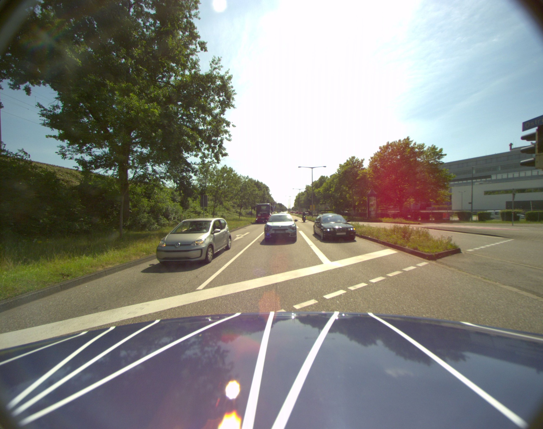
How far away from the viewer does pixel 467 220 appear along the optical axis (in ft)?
84.3

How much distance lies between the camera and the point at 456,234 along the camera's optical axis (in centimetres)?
1343

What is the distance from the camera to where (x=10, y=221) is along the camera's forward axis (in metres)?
7.65

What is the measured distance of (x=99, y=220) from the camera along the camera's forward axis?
14626 mm

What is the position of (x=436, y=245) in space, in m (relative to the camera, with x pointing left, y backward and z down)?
(-6.01, -7.00, 1.07)

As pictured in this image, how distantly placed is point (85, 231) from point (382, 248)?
1558 cm

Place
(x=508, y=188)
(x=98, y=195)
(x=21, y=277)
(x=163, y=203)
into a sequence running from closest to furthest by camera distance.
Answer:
(x=21, y=277) < (x=98, y=195) < (x=163, y=203) < (x=508, y=188)

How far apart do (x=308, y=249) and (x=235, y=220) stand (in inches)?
972

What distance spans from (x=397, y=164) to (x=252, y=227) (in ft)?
99.3

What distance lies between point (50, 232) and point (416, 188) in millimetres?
44737

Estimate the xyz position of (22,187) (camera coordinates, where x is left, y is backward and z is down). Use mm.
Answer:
(12580, -9603, -1487)

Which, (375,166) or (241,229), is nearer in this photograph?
(241,229)

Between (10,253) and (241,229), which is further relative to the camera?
(241,229)

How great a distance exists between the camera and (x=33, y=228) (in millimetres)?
8015

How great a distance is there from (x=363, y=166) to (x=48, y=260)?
42439 millimetres

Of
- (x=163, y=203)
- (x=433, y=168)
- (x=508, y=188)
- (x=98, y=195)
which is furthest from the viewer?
(x=508, y=188)

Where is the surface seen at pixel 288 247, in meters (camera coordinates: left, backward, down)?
(-0.78, -9.47, 1.52)

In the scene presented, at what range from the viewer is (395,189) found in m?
34.5

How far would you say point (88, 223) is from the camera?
40.7 ft

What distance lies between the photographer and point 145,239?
11.7 metres

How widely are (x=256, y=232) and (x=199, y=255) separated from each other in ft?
38.2

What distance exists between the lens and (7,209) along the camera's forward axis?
771 centimetres

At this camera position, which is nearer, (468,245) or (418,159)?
(468,245)
